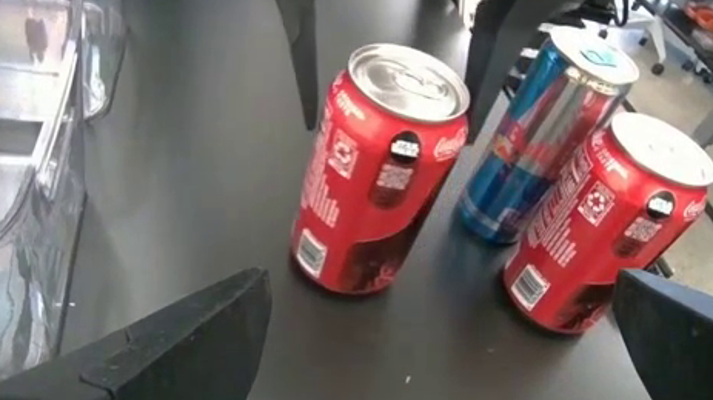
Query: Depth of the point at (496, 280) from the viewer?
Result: That's 31.3 centimeters.
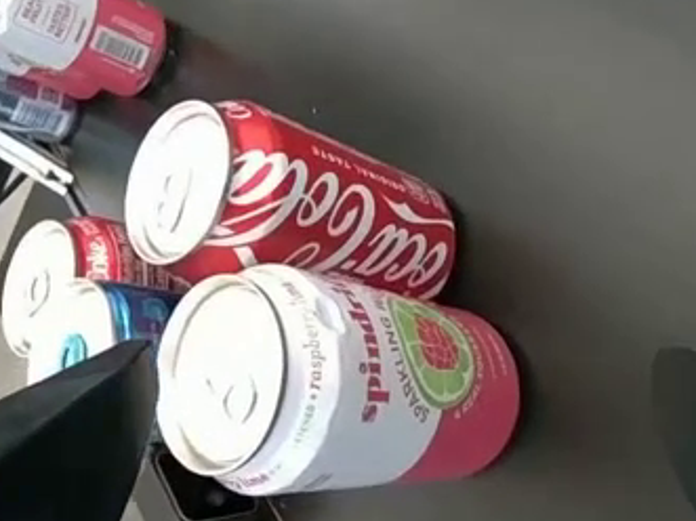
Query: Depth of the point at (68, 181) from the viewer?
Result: That's 54.1 centimeters.
